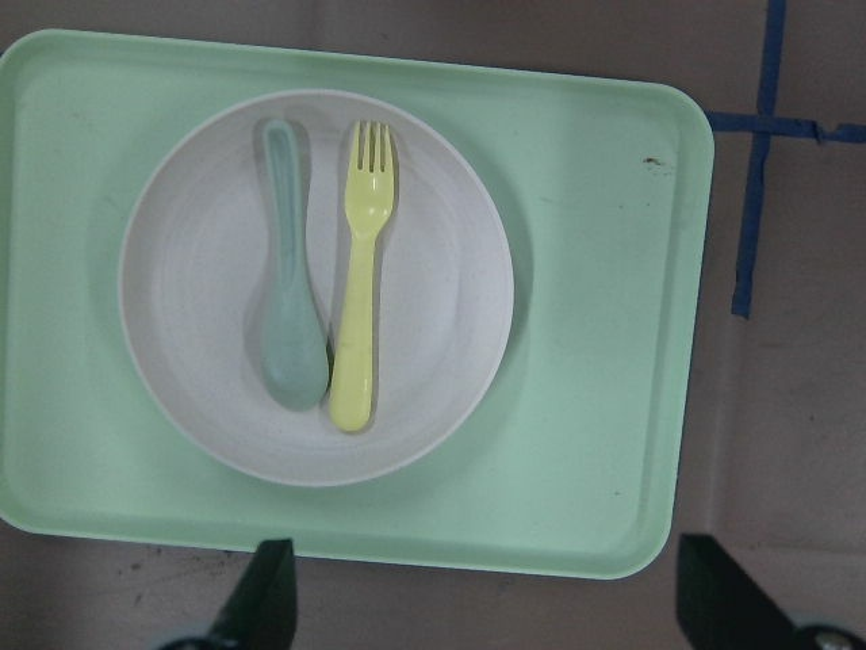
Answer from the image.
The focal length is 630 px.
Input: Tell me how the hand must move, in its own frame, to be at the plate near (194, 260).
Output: 142 mm left; 74 mm up; 180 mm forward
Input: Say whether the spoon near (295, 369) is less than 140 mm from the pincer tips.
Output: no
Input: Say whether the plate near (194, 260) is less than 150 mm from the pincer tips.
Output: no
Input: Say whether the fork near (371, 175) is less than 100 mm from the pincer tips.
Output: no
